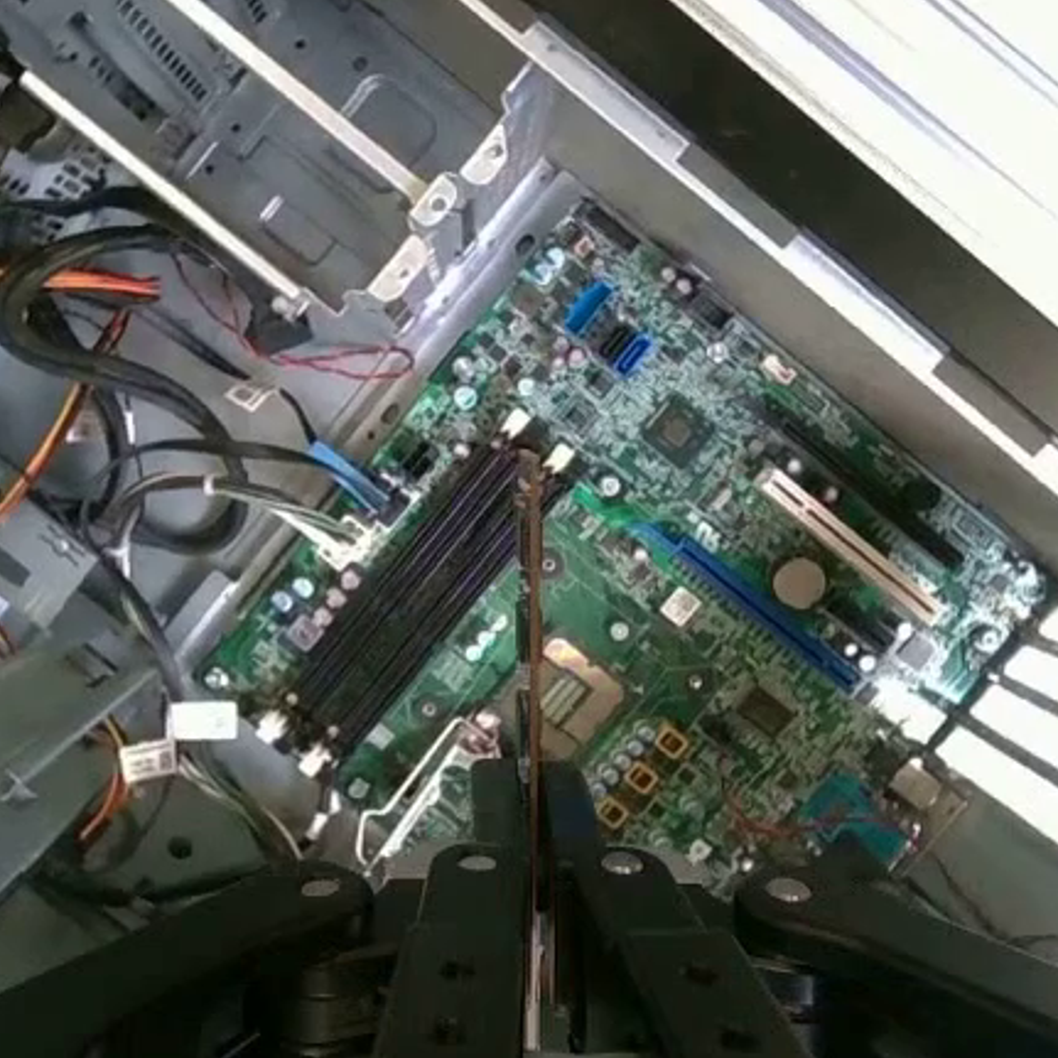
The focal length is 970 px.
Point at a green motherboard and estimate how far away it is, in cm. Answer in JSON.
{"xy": [759, 570], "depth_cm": 38.0}
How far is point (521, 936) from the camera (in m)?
0.10
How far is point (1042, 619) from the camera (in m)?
0.38
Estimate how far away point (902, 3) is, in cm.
37.1
